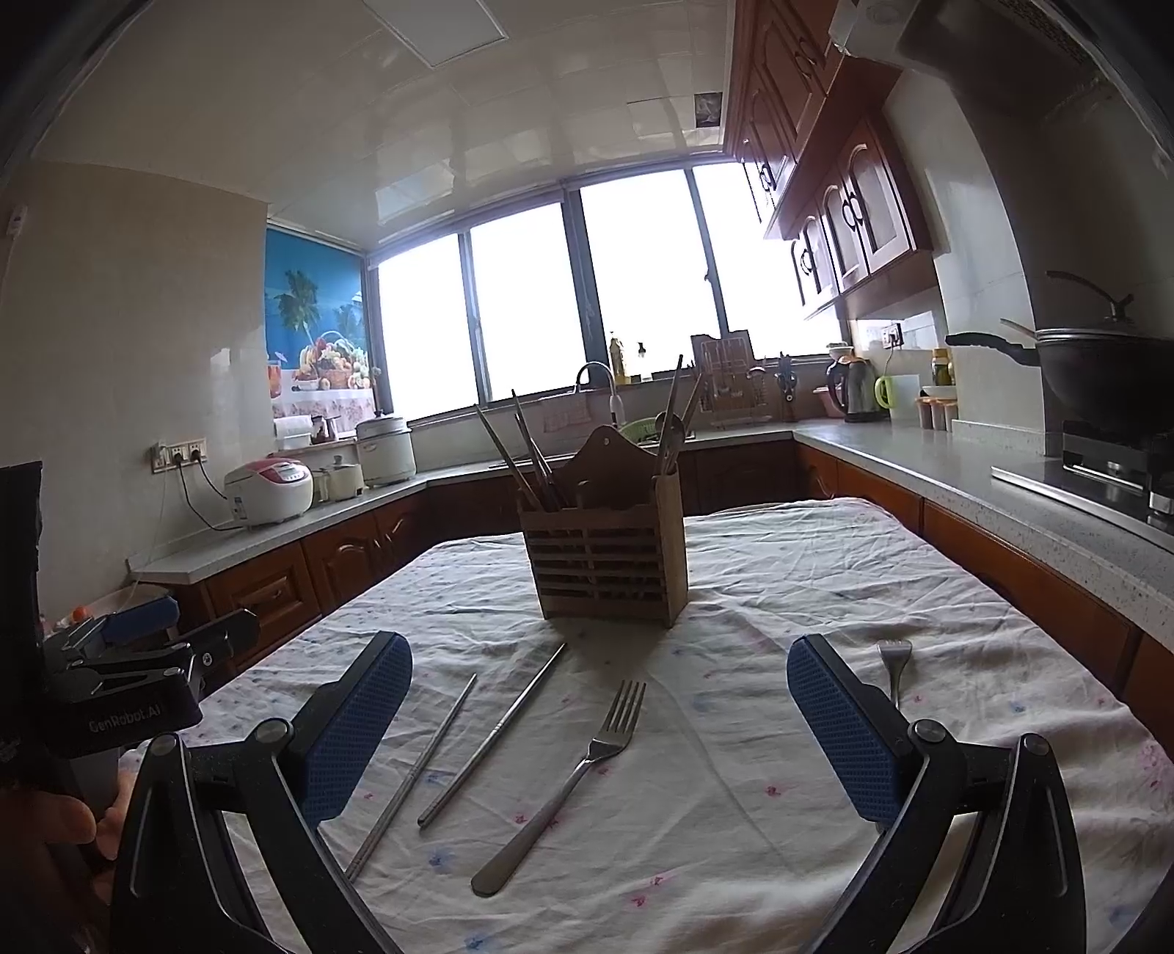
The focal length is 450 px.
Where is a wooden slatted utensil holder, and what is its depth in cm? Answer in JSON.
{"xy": [609, 558], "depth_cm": 41.3}
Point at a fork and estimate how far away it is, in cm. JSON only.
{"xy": [613, 737], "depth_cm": 26.3}
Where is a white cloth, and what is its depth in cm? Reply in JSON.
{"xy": [719, 836], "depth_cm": 16.9}
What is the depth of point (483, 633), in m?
0.44
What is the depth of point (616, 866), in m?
0.16
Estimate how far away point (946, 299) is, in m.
0.74
